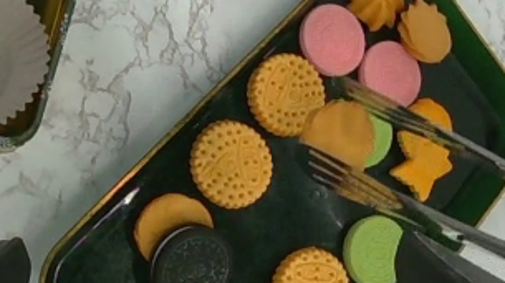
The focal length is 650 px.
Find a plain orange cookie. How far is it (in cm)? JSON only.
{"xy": [174, 211], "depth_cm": 34.0}
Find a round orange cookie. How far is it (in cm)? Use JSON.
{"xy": [229, 153], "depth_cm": 35.8}
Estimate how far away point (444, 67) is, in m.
0.436
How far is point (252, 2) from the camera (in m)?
0.388
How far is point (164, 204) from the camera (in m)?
0.337
